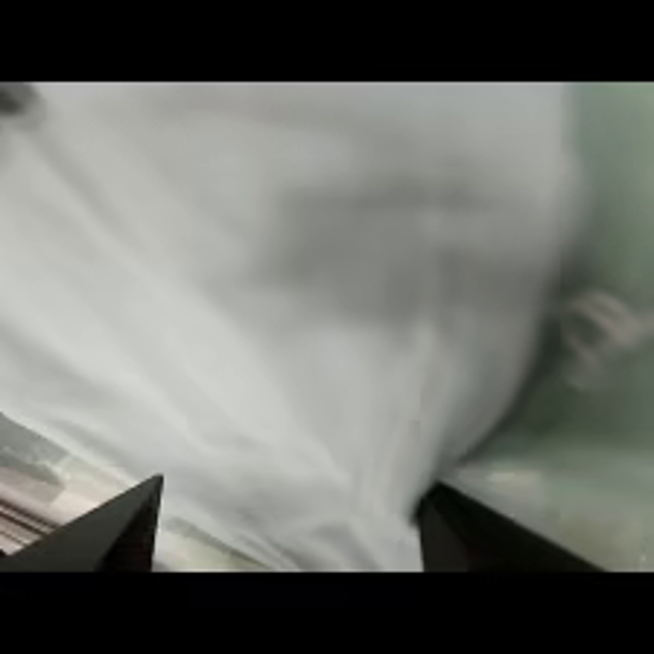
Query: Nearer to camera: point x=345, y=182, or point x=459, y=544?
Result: point x=345, y=182
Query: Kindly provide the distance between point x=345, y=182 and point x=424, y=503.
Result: 9 cm
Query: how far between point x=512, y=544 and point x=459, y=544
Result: 2 cm
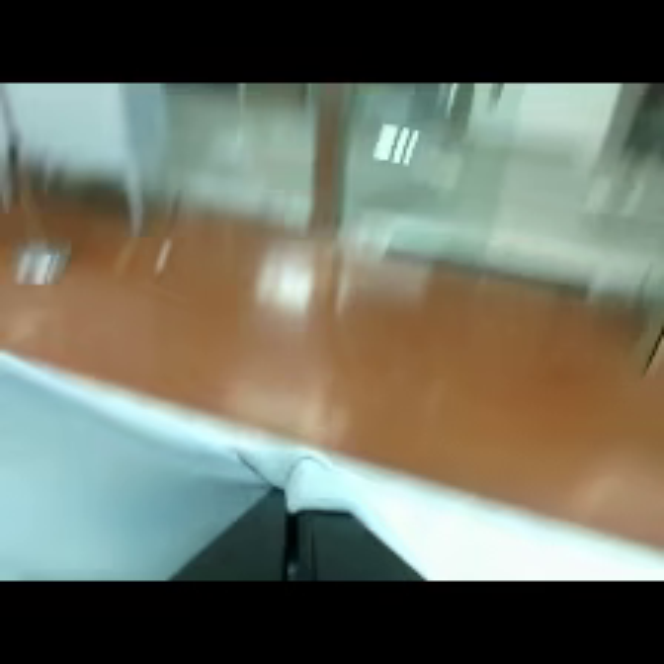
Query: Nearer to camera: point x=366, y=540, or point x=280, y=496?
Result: point x=366, y=540
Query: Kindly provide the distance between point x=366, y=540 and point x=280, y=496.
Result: 4 cm
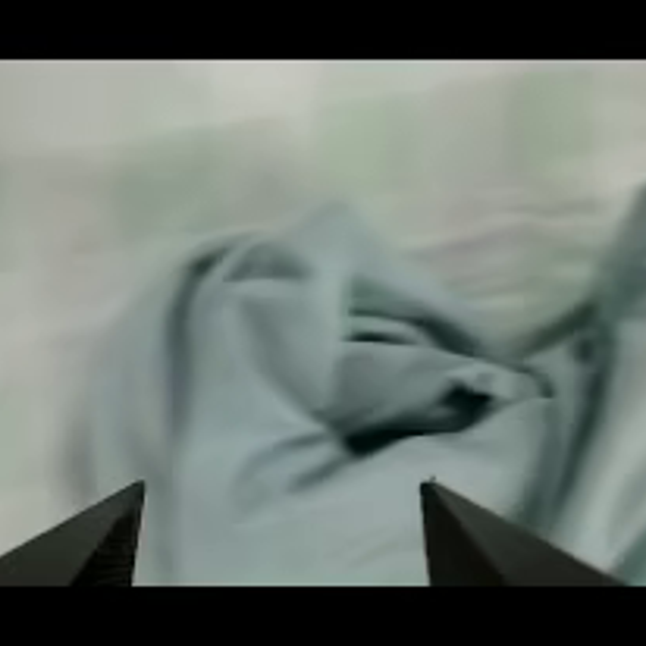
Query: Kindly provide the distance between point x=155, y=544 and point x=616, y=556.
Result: 20 cm
